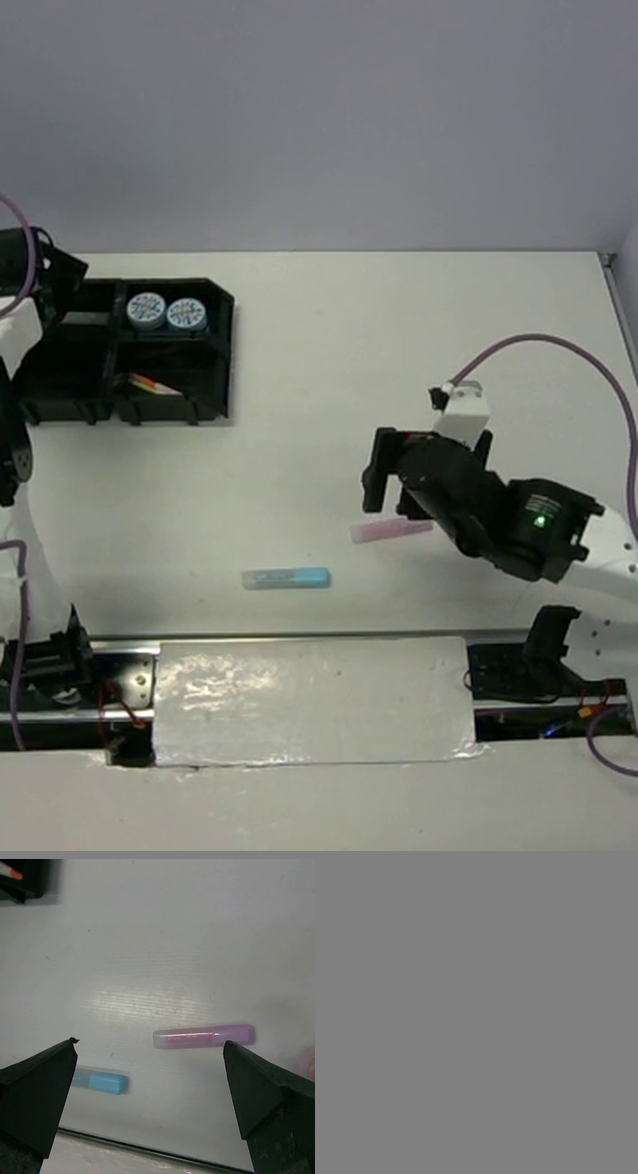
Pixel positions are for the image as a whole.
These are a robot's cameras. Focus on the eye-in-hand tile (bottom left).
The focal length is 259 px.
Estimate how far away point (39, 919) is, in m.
0.399
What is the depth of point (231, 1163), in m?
0.295
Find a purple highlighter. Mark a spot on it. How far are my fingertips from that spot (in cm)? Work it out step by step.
Where the fingertips would meet: pixel (149, 1047), depth ≈ 14.9 cm
Purple highlighter: pixel (204, 1037), depth ≈ 30.6 cm
Ahead = object depth - fingertip depth = 30.6 - 14.9 = 15.7 cm
Right of the fingertips ≈ 5.9 cm
Down from the fingertips ≈ 0.8 cm
Distance = √(ahead² + right² + down²) = √(15.7² + 5.9² + 0.8²) = 16.8 cm
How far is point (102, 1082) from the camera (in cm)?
33.1
